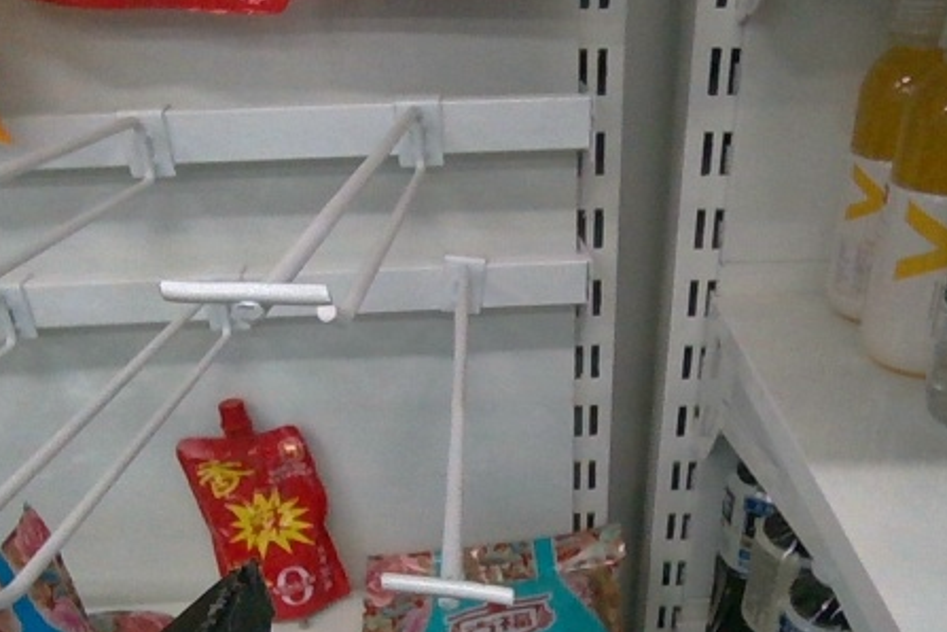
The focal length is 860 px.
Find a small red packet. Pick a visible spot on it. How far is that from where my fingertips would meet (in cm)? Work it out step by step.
Where the fingertips would meet: pixel (616, 605), depth: about 10.0 cm
Small red packet: pixel (257, 486), depth: about 60.9 cm
Forward = object depth - fingertip depth = 60.9 - 10.0 = 50.9 cm
Right of the fingertips: about -21.2 cm
Down from the fingertips: about 3.1 cm
Distance = sqrt(forward^2 + right^2 + down^2) = sqrt(50.9^2 + (-21.2)^2 + 3.1^2) = 55.2 cm
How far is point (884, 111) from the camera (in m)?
0.465
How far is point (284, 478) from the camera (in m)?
0.609
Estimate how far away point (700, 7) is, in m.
0.492
